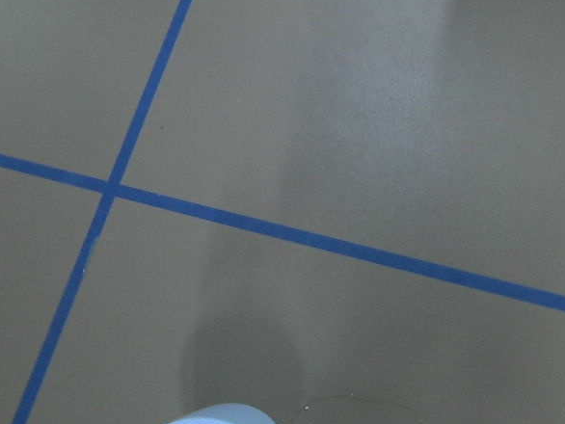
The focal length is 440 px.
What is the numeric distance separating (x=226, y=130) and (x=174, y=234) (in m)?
0.077

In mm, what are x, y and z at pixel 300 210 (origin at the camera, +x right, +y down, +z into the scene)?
(11, -1, 285)

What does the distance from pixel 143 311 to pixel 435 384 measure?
0.181 meters

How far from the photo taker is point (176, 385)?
267 millimetres

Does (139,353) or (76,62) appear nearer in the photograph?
(139,353)

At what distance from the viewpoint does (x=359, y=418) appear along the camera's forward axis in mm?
260

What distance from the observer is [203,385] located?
0.266 meters

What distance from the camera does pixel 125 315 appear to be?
276 millimetres

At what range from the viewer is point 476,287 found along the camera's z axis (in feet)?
0.897

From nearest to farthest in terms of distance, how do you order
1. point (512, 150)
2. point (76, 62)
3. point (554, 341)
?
1. point (554, 341)
2. point (512, 150)
3. point (76, 62)

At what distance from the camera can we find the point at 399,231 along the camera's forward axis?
0.281 m

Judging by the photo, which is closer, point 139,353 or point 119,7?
point 139,353

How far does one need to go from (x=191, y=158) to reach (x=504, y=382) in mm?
236

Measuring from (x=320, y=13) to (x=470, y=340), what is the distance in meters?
0.237

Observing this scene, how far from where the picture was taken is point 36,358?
0.273 m

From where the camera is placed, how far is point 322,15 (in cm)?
31.2

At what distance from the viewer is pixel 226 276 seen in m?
0.278

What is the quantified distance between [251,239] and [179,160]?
0.235ft

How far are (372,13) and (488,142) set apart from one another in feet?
0.393

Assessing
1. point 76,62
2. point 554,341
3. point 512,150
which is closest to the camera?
point 554,341

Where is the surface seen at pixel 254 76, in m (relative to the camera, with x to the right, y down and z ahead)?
(-0.020, -0.093, 0.304)

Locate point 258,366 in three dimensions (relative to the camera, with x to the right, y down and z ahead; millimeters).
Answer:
(-14, 93, 267)

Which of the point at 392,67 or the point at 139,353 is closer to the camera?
the point at 139,353
